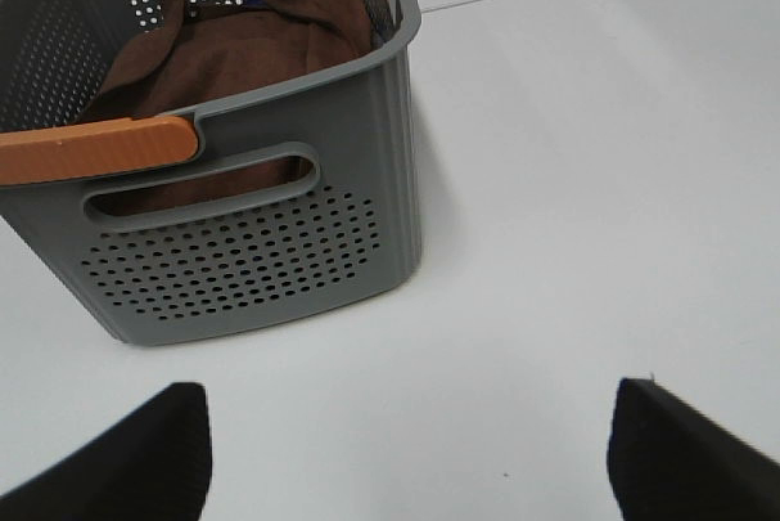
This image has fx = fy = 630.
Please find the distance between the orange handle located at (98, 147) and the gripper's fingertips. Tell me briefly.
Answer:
9.1 in away.
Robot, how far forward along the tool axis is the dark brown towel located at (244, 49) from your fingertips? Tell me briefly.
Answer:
Still 14.8 in.
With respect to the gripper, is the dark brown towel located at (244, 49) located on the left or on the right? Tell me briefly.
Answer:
Pretty sure it's left.
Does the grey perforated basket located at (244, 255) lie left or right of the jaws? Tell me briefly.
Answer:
Hmm, left.
